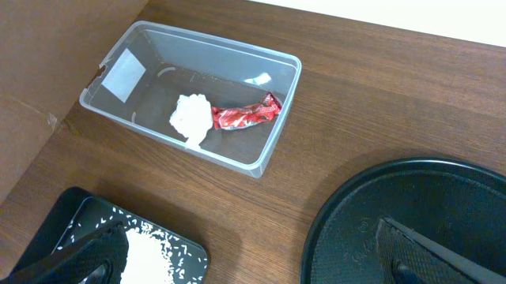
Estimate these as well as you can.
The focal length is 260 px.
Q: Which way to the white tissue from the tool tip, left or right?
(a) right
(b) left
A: (b) left
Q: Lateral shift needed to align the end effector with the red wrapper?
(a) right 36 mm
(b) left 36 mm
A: (b) left 36 mm
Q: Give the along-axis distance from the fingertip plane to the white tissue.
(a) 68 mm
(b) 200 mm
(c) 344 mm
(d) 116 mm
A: (c) 344 mm
